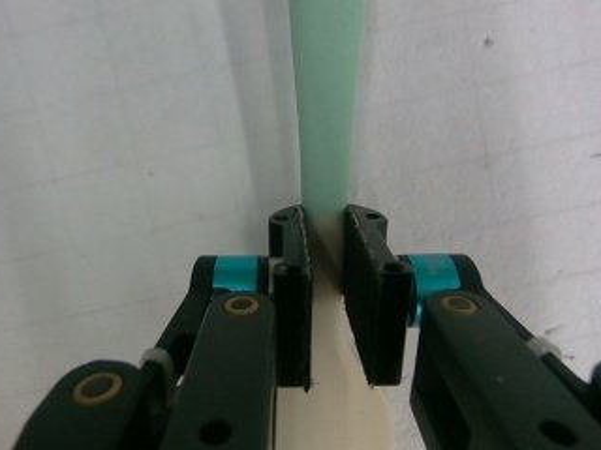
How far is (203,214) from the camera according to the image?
11.4 cm

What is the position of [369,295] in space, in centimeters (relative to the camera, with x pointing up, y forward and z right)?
(-1.4, 8.0, 1.3)

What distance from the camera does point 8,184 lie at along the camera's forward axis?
11.0 cm

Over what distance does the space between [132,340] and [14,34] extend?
91 mm

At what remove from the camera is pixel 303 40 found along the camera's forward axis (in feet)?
0.30

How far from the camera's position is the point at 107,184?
0.11 m

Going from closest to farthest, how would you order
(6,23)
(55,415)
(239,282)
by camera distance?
1. (55,415)
2. (239,282)
3. (6,23)

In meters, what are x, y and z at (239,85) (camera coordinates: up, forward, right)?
(0.038, 0.110, -0.017)

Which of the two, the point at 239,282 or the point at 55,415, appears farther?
the point at 239,282

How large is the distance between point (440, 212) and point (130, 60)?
0.10 m

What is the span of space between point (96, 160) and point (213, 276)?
57 mm

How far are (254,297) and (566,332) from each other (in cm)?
10.6

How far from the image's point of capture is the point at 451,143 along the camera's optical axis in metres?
0.12

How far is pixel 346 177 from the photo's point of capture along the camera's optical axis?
10.1 centimetres

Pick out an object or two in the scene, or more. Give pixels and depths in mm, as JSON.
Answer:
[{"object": "green handle", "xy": [325, 104], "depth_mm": 92}]

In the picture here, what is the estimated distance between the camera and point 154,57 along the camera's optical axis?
0.11m

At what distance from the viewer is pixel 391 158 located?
116 millimetres

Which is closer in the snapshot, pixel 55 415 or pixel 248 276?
pixel 55 415
